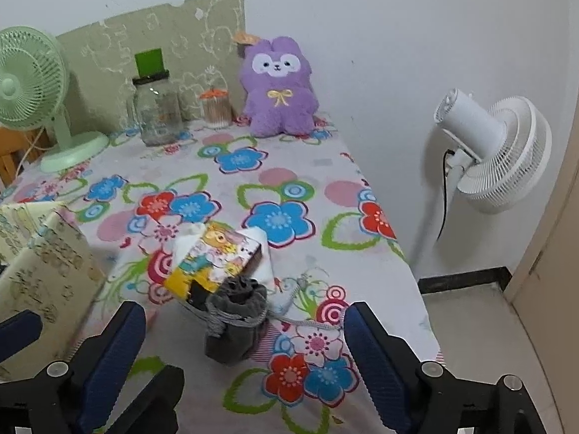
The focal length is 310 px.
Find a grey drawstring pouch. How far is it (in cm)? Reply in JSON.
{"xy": [236, 318], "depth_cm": 19.0}
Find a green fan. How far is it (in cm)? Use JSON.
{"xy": [23, 86], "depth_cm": 40.5}
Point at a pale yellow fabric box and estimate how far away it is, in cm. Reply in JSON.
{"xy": [56, 267], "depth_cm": 21.8}
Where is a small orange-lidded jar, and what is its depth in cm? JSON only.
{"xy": [216, 106], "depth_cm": 58.0}
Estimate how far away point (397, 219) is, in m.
0.83
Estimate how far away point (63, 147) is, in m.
0.59
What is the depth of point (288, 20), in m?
0.54
